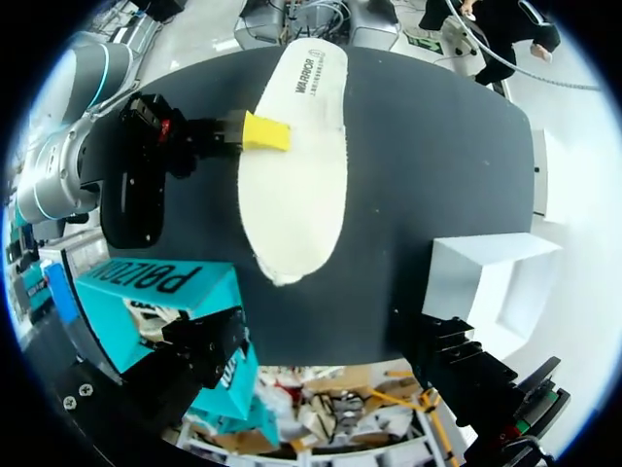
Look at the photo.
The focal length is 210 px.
**Question:** What's the straight distance from the point at (x=412, y=192) over to the insole at (x=293, y=165) in m?
**Answer:** 0.258 m

**Question:** dist the point at (x=314, y=206) to the point at (x=487, y=184) in m?
**Answer:** 0.421 m

**Question:** What is the distance between the camera and the point at (x=412, y=192) in m?
**Answer:** 0.324 m

**Question:** Measure how far the point at (x=387, y=380) and the point at (x=324, y=235) are from each other. Measure in m.
**Answer:** 1.978 m

**Question:** At what distance from the camera does the insole at (x=293, y=165) appear in m?
**Answer:** 0.145 m

